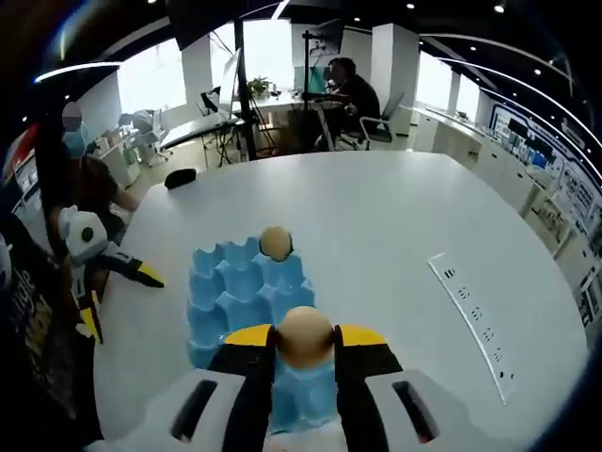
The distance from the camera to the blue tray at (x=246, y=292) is 0.209 meters.
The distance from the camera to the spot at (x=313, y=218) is 0.347 meters.
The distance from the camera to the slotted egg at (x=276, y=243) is 0.245 meters.
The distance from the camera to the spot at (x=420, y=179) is 0.479 meters.
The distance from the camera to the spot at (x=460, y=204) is 0.398 meters.
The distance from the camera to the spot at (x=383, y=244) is 0.304 meters.
